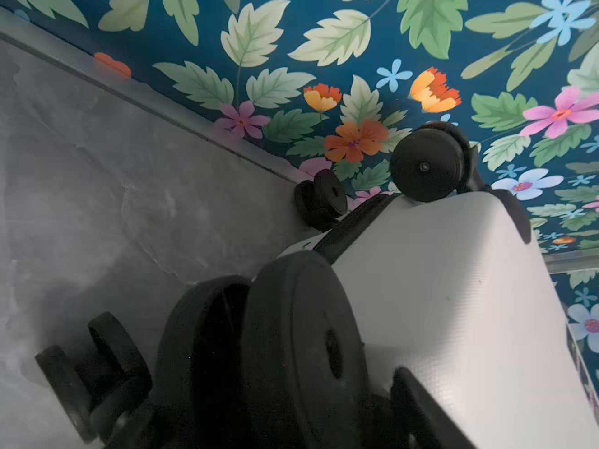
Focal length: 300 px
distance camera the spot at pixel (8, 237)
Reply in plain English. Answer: The depth is 19.6 centimeters.
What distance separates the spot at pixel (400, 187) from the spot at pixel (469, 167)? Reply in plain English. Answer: Approximately 4.6 centimeters.
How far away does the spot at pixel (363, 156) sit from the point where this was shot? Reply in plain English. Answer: The spot at pixel (363, 156) sits about 38.1 centimeters away.
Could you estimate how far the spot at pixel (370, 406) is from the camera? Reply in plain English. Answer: It's about 9.9 centimeters away.
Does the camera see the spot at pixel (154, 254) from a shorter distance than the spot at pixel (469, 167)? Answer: no
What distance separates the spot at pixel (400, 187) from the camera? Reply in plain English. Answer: I'd say 22.6 centimeters.
